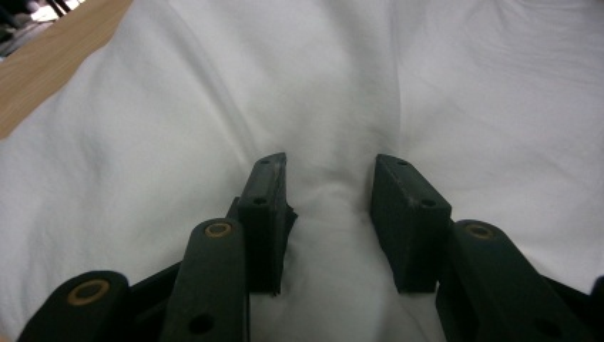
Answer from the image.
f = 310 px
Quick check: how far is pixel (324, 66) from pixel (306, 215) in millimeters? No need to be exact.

About 80 millimetres.

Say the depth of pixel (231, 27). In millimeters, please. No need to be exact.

About 179 millimetres.

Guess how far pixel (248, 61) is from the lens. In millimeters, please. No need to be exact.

About 175 millimetres.

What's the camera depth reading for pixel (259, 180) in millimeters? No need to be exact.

About 94 millimetres.

